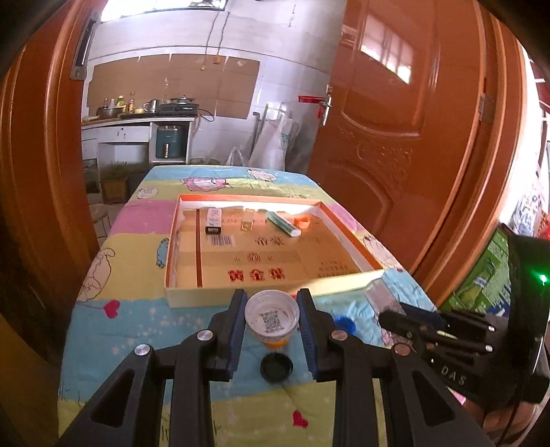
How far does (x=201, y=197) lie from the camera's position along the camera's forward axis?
0.375 meters

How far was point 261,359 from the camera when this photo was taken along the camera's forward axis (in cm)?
18.3

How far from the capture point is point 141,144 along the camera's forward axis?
1499mm

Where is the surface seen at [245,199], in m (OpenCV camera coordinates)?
(-0.053, -0.079, 0.405)

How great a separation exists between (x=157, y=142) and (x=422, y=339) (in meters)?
1.903

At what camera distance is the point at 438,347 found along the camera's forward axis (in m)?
0.093

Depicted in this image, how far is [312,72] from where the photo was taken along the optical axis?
1.719m

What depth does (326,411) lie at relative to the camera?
143 mm

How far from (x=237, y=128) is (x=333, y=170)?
1.364 m

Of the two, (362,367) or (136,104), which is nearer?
(362,367)

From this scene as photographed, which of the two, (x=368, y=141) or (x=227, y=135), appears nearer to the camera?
(x=368, y=141)

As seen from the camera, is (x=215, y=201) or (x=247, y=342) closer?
(x=247, y=342)

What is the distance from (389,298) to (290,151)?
1.702m

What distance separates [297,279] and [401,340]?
164 mm

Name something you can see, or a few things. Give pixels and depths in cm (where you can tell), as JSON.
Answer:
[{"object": "shallow cardboard tray", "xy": [172, 261]}, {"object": "quilted cloth", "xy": [113, 330], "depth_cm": 15.7}, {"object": "bottle cap", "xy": [272, 316], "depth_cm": 11.4}]

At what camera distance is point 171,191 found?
437 millimetres

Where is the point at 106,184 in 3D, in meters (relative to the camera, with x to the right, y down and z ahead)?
(-1.461, -0.491, 1.375)

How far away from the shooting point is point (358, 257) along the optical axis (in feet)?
1.129
